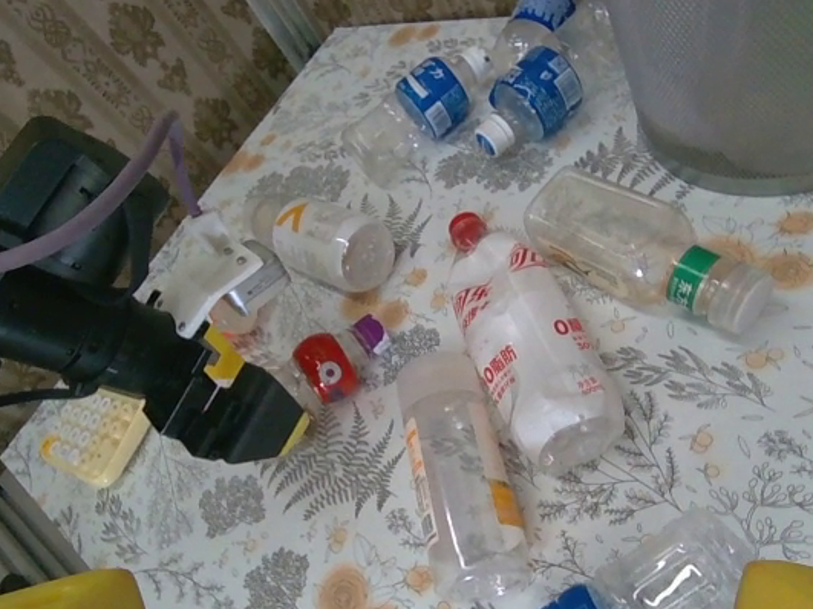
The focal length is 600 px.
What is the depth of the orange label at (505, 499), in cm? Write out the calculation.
Physical size ≈ 2.6 cm
Edges: (501, 483), (512, 526)
Size in pixels = √((512 − 501)² + (526 − 483)²) = 44 px
Depth = focal length × physical size ÷ size in pixels = 600 × 2.6 ÷ 44 = 35.5 cm
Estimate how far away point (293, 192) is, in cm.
67.5
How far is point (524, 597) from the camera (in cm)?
35.3
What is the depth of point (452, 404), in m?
0.38
